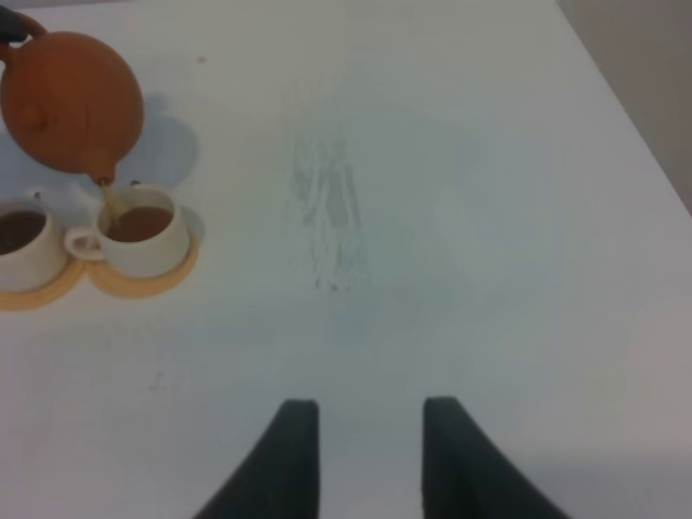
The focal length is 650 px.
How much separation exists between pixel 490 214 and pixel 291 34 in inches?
10.75

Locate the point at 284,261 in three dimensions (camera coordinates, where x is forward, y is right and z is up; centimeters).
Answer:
(42.2, -3.8, 0.2)

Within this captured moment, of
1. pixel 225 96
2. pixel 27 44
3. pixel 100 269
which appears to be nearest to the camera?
pixel 27 44

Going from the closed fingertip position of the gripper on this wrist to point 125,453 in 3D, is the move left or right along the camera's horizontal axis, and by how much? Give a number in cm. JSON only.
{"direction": "left", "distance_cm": 11.7}

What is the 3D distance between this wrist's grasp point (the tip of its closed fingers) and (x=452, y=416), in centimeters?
1.9

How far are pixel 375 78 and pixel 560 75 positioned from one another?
0.15m

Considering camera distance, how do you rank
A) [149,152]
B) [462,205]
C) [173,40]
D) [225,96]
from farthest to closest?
[173,40] > [225,96] > [149,152] > [462,205]

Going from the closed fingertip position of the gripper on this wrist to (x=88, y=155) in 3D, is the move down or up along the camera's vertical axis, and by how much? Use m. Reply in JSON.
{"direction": "up", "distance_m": 0.089}

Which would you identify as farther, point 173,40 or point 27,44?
point 173,40

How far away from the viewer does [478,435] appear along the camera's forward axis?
0.331ft

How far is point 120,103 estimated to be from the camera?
0.35 meters

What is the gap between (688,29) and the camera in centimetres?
54.0

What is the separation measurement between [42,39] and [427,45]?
342 millimetres

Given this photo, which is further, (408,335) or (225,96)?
(225,96)

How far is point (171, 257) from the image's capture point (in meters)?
0.40

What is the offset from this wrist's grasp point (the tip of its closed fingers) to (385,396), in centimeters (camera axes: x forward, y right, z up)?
(23.8, 1.8, -4.2)

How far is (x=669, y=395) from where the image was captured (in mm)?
357

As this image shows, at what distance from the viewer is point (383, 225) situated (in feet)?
1.45

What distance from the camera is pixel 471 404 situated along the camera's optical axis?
35.4 centimetres

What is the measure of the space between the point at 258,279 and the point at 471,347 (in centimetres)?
13.8

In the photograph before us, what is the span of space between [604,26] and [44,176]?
501 mm

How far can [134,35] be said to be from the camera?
59.7 cm

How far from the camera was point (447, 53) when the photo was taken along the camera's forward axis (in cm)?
57.2

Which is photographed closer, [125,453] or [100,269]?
[125,453]

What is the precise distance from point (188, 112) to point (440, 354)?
0.29 metres

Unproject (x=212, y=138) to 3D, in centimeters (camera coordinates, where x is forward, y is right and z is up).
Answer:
(50.1, -10.1, 9.6)

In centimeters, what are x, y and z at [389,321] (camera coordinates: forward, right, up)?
(39.0, 2.8, -3.5)
